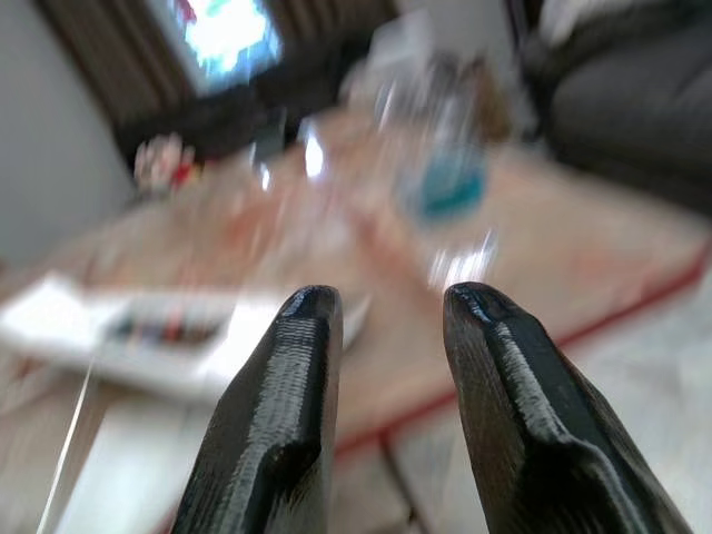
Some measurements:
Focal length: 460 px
The actual distance between the point at (8,413) and the point at (412,404) is close to 34cm.
In this photo, of the point at (240,322) and the point at (56,285), the more distant one is the point at (56,285).
The camera sees the point at (323,342) at a depth of 7cm.
The point at (107,358) is at a depth of 28cm.
The distance from the camera to the point at (590,326) is 20cm.
The point at (412,404) has a depth from the camera of 20cm.
Looking through the camera, the point at (8,413) is about 36cm away.
